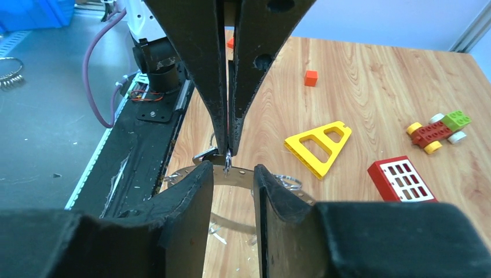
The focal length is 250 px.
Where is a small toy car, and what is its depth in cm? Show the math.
Pixel: (445, 125)
Endpoints: (412, 142), (469, 118)
Apparent size = √((469 − 412)² + (142 − 118)²) = 62 px
Actual size ≈ 11.1 cm
Depth = focal length × actual size / apparent size = 250 × 11.1 / 62 = 44.8 cm
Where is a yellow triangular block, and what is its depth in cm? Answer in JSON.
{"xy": [319, 167], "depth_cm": 43.6}
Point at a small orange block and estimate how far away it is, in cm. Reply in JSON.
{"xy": [311, 75], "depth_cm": 56.6}
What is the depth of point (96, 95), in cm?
53.6
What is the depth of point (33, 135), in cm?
47.1
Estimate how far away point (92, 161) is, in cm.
44.3
